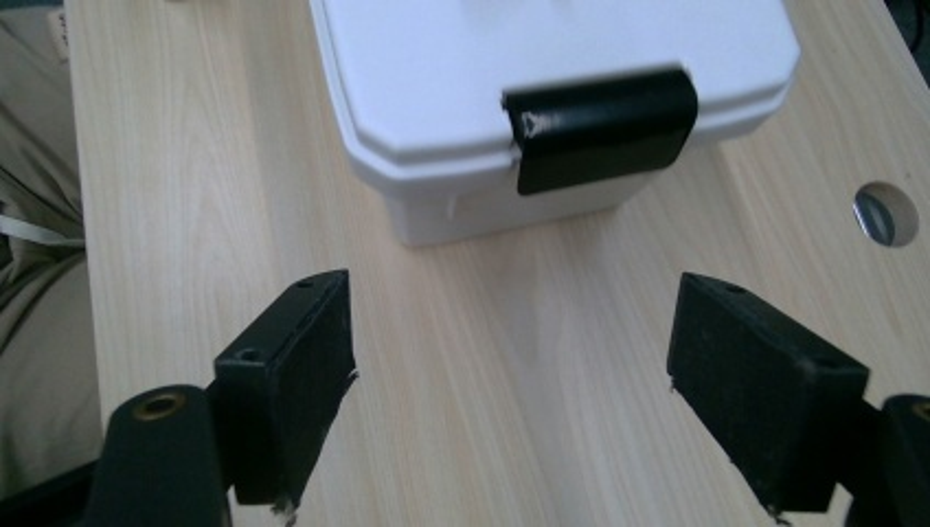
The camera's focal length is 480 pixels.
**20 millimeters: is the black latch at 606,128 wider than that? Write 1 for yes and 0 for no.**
1

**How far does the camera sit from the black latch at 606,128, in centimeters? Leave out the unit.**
16.5

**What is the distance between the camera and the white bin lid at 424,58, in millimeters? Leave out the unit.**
163

